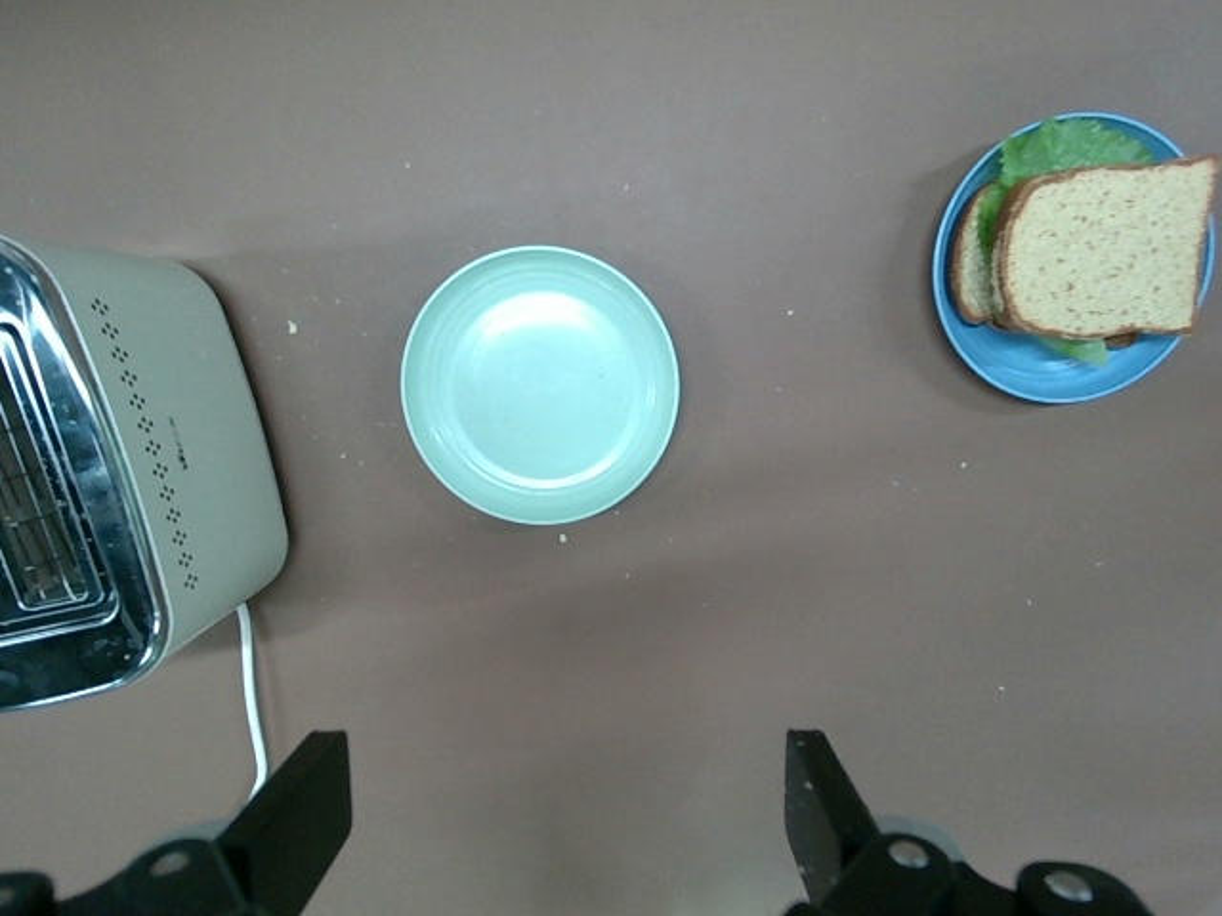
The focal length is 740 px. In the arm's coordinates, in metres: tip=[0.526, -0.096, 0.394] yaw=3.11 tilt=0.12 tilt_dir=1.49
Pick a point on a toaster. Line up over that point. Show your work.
Toaster: at (142, 514)
Spot straight below the gripper: (606, 438)
Gap right in the picture ≈ -0.244 m
Gap up in the picture ≈ -0.007 m
Picture right, in the arm's axes = (cos(yaw), sin(yaw)) = (cos(3.11), sin(3.11)) = (-1.000, 0.032)
Picture up, in the arm's axes = (-sin(yaw), cos(yaw)) = (-0.032, -1.000)
Move = gap right · picture right + gap up · picture up = -0.244 · (-1.000, 0.032) + (-0.007) · (-0.032, -1.000) = (0.244, -0.001) m
Goal = tip + move = (0.526, -0.096) + (0.244, -0.001) = (0.770, -0.097) m
Length of the move = √(0.244² + (-0.001)²) = 0.244 m
Already lined up (within 0.02 m)? 0.244 ≥ 0.02, so no
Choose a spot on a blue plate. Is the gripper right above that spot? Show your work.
Blue plate: at (541, 367)
Spot straight below the gripper: (606, 438)
Gap right in the picture ≈ -0.047 m
Gap up in the picture ≈ 0.054 m
Picture right, in the arm's axes = (cos(yaw), sin(yaw)) = (cos(3.11), sin(3.11)) = (-1.000, 0.032)
Picture up, in the arm's axes = (-sin(yaw), cos(yaw)) = (-0.032, -1.000)
Move = gap right · picture right + gap up · picture up = -0.047 · (-1.000, 0.032) + 0.054 · (-0.032, -1.000) = (0.045, -0.056) m
Goal = tip + move = (0.526, -0.096) + (0.045, -0.056) = (0.571, -0.152) m
Length of the move = √(0.045² + (-0.056)²) = 0.072 m
Lined up (within 0.02 m)? 0.072 ≥ 0.02, so no
